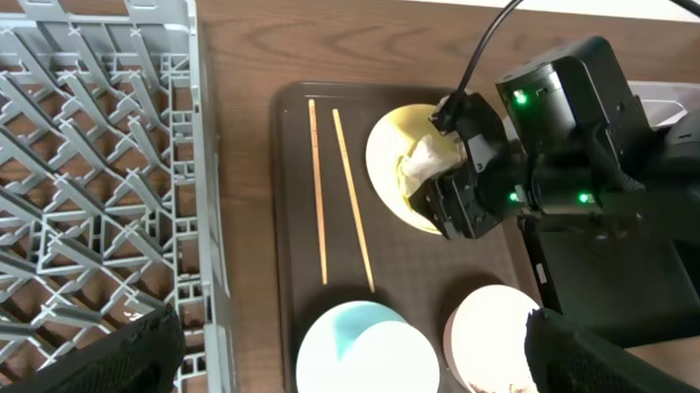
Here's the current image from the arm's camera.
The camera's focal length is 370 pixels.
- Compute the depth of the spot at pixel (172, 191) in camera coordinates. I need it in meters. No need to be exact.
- I'd say 0.39 meters.
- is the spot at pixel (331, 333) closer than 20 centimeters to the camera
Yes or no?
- No
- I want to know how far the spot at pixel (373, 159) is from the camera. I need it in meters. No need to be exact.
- The camera is 0.46 meters from the spot at pixel (373, 159).
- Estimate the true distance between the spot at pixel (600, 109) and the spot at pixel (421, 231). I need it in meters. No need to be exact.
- They're about 0.25 meters apart.
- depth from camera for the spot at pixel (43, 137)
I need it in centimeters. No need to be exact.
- About 39 centimeters.
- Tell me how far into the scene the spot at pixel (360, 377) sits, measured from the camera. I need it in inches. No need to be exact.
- I'd say 11 inches.
